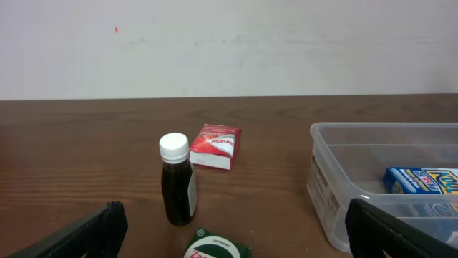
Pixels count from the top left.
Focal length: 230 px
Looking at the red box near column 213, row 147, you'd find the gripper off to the right in this shot.
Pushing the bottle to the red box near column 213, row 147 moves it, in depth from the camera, farther
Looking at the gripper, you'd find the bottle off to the left in this shot.
